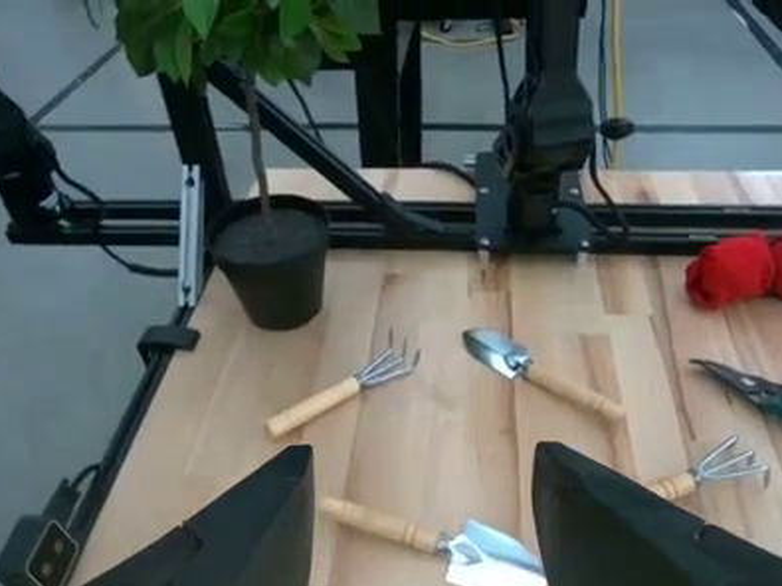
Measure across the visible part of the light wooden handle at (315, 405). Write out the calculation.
Physical size: about 8.8 cm
Edges: (270, 429), (356, 384)
Size in pixels = sqrt((356 - 270)^2 + (429 - 384)^2) = 97 px
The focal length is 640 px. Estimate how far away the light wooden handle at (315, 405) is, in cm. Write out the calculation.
Depth = focal length * physical size / size in pixels = 640 * 8.8 / 97 = 58.1 cm
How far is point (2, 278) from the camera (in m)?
2.202
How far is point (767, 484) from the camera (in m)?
0.494
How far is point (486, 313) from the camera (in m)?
0.657
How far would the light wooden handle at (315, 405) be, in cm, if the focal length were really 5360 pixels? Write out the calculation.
Depth = focal length * physical size / size in pixels = 5360 * 8.8 / 97 = 486.3 cm
